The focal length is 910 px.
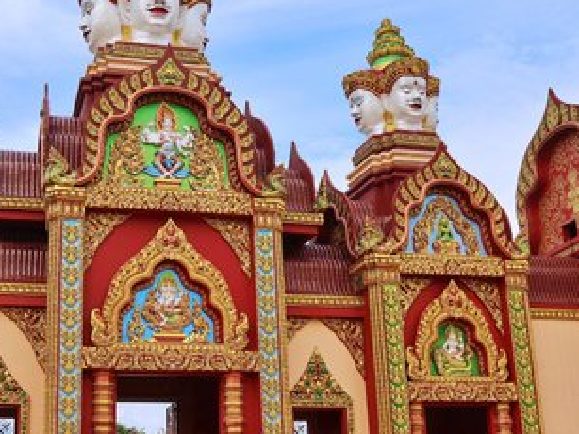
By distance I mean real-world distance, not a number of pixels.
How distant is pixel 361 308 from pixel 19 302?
201 inches

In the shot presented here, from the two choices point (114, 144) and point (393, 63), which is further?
point (393, 63)

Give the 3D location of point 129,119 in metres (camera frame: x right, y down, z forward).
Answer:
(-2.33, -1.42, 13.13)

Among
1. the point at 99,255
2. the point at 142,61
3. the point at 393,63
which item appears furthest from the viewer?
the point at 393,63

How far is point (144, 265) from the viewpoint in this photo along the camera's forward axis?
490 inches

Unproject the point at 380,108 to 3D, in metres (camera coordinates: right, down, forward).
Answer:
(1.66, -2.02, 17.38)

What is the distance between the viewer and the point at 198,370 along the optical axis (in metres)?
12.2

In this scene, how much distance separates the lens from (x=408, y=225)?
14.5 metres

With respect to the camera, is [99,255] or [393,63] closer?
[99,255]

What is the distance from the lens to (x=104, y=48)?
48.9 feet

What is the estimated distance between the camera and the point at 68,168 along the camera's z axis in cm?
1242

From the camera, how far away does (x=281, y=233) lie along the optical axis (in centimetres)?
1366

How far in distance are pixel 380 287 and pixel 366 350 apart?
0.95m

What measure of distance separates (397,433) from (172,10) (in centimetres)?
778

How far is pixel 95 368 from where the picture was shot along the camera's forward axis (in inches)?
463

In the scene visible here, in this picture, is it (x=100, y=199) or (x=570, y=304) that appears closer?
(x=100, y=199)

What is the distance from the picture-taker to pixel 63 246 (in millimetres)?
12011

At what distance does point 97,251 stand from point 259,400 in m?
3.02

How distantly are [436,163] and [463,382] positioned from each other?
3.47 meters

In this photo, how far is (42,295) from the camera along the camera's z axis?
1219cm

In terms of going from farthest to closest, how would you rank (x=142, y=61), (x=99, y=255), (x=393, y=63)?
1. (x=393, y=63)
2. (x=142, y=61)
3. (x=99, y=255)

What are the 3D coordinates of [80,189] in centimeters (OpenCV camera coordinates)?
(-287, -38, 1230)

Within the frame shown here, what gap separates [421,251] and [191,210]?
12.6 feet
